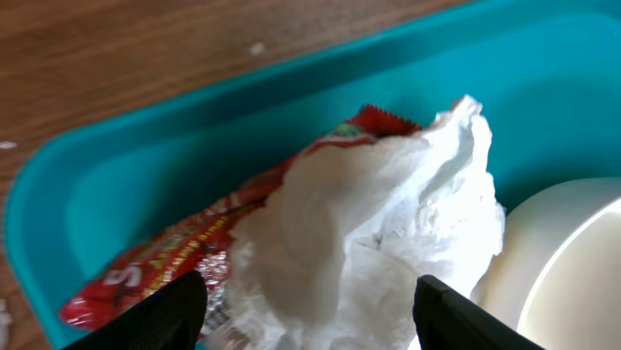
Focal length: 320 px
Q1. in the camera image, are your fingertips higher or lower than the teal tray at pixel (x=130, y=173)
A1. The fingertips are lower in the camera image.

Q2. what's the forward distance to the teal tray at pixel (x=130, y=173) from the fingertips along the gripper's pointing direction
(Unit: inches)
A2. About 2.2 in, forward only.

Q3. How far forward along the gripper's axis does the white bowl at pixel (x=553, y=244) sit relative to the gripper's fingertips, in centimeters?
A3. Around 1.8 cm to go.

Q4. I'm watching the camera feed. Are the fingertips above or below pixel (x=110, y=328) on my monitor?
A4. The fingertips appear above pixel (x=110, y=328) in the picture.

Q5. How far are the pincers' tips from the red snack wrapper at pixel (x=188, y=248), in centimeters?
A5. It measures 4.9 cm.

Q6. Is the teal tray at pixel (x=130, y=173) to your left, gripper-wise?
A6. Yep

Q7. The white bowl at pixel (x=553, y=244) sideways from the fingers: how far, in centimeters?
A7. Just about 8.7 cm to the right.

